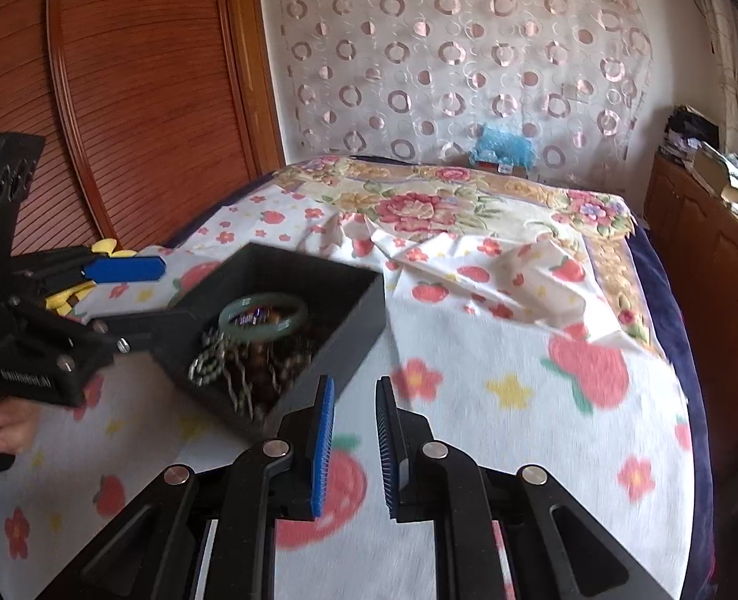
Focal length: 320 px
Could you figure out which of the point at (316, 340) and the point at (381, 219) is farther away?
the point at (381, 219)
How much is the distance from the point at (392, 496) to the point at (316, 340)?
around 16.9 cm
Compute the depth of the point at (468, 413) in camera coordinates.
around 19.0 cm
